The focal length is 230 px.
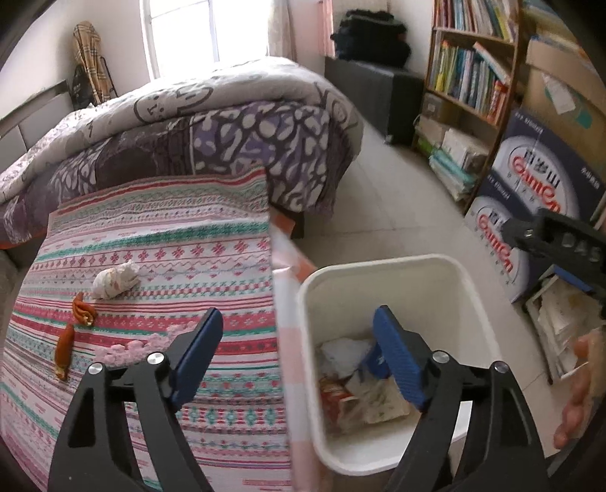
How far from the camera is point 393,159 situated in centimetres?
94.7

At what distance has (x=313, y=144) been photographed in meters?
0.40

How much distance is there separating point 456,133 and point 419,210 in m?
0.38

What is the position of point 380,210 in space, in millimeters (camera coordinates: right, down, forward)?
(265, -131, 717)

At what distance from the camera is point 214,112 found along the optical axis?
1.256ft

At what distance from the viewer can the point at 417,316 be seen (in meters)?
0.35

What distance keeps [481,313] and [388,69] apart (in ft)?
3.95

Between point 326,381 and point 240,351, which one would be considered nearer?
point 240,351

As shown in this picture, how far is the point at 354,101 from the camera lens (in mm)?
1275

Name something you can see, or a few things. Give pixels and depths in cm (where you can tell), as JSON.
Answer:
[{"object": "white bin", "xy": [383, 271], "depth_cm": 26.6}, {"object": "crumpled paper ball", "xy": [115, 280], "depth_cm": 22.2}, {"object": "folded quilt", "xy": [192, 94], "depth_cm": 38.4}, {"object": "striped cloth", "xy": [151, 242], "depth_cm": 27.9}, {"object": "bookshelf", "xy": [470, 72]}]

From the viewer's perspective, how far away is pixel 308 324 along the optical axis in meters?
0.22

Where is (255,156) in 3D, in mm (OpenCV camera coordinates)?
(-78, -173, 396)

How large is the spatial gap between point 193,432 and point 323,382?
0.27 m

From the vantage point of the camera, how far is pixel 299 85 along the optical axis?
15.61 inches

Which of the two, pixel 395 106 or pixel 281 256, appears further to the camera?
pixel 395 106

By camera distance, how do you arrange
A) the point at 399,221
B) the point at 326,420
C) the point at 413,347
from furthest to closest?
the point at 399,221 > the point at 326,420 > the point at 413,347

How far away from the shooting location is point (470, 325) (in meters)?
0.23

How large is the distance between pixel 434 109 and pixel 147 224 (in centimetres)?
107.5
